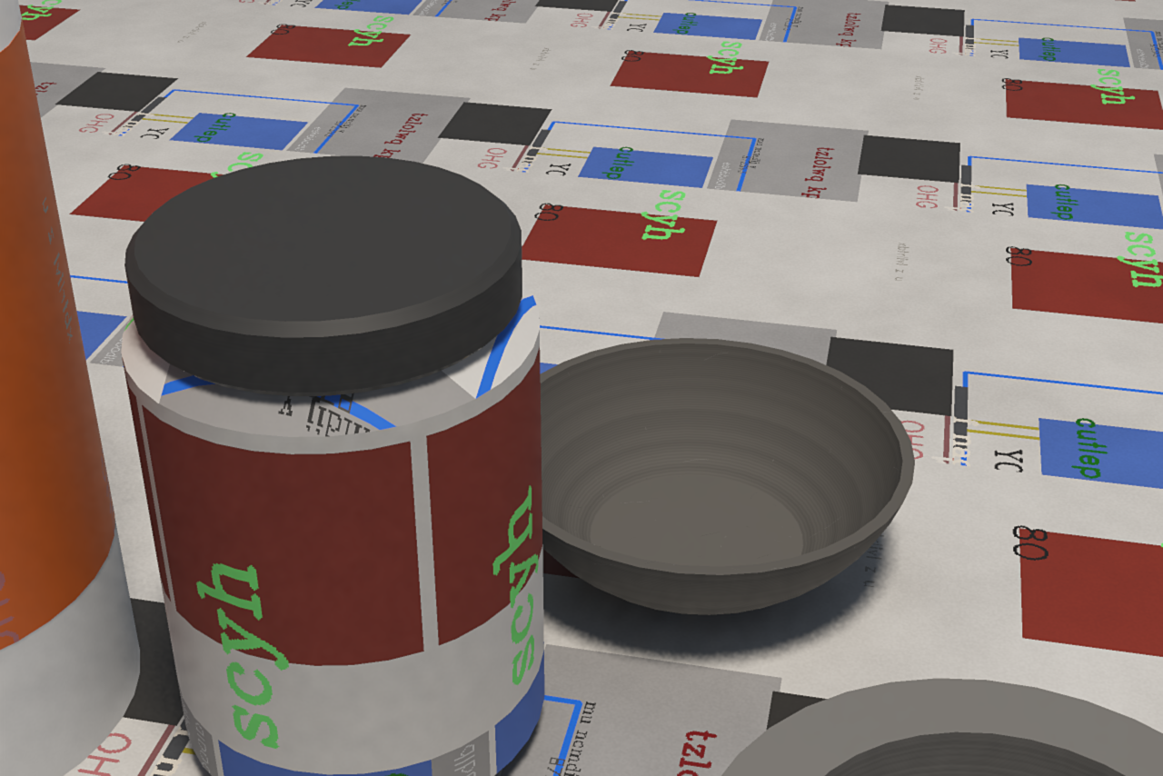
What distance is there between the jar seen at column 342, row 466 and pixel column 581, row 631? Report lengths in millimeters.
Answer:
123 mm.
I want to know how far pixel column 183, row 284 is from the camera. Report lengths in millimeters.
Answer:
283 mm.
How far does the bowl seen at column 713, row 472 sit from pixel column 454, row 163? Report lengths in millimeters.
Answer:
234 mm.
Say how much deeper pixel column 99, row 640 sits than the jar seen at column 342, row 466. Report lengths in millimeters.
Answer:
65 mm.
Between the bowl seen at column 713, row 472 and pixel column 239, row 425, what's closest to the camera?
Answer:
Pixel column 239, row 425.
Could you work out the distance between pixel column 183, row 284 and pixel column 806, row 41? Report lengths in millimeters.
Answer:
513 mm.
Pixel column 239, row 425 to pixel column 607, row 711, how far? Report lengths in millimeters.
Answer:
126 mm.
What's the camera's distance to pixel column 806, row 41? Report lengths in millimeters.
Answer:
744 mm.
